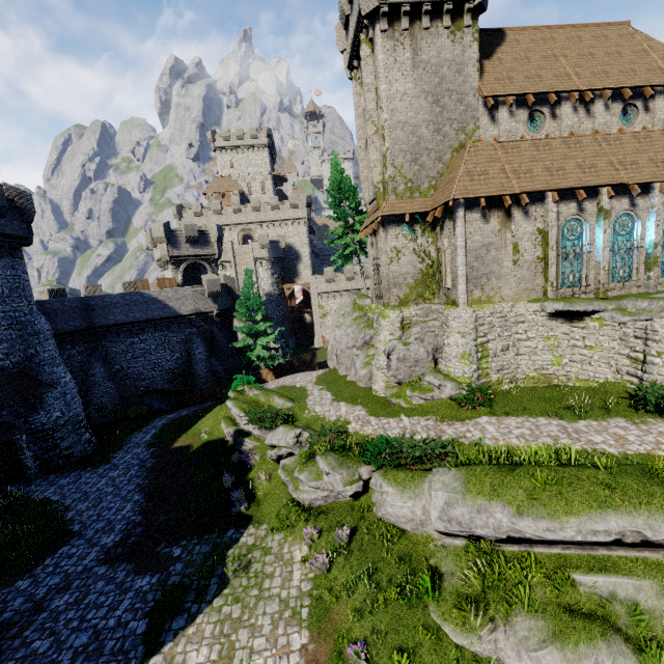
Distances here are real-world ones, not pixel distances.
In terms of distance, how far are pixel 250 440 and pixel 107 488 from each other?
25.7 feet

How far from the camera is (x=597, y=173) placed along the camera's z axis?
1761 centimetres

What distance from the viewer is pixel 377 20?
18422mm

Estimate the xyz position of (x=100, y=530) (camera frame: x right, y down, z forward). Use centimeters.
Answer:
(-1024, 877, 1466)

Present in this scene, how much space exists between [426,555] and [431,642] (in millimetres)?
2360

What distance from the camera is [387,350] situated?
1925 centimetres

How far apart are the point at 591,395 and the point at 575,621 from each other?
11008 mm

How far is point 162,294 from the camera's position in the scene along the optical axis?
30.3 metres

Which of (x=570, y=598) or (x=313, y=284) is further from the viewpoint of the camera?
(x=313, y=284)

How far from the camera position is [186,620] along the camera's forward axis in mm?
9906

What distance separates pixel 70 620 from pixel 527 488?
47.3ft

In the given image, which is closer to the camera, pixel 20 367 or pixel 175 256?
pixel 20 367

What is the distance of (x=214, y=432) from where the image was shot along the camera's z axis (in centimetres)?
2280

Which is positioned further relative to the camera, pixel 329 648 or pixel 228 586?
pixel 228 586

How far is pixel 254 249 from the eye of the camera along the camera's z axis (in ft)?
163

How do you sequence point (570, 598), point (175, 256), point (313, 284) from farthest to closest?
point (313, 284), point (175, 256), point (570, 598)

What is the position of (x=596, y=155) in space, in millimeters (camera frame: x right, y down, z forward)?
(14465, -9691, 18188)

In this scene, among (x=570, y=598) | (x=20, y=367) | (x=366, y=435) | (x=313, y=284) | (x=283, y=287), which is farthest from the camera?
(x=283, y=287)

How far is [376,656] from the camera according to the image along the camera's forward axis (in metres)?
8.30

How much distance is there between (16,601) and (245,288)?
22700mm

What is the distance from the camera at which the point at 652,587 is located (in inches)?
291

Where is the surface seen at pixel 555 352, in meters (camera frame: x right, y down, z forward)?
(11.73, 1.06, 17.42)

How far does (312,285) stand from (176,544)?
39.3 metres
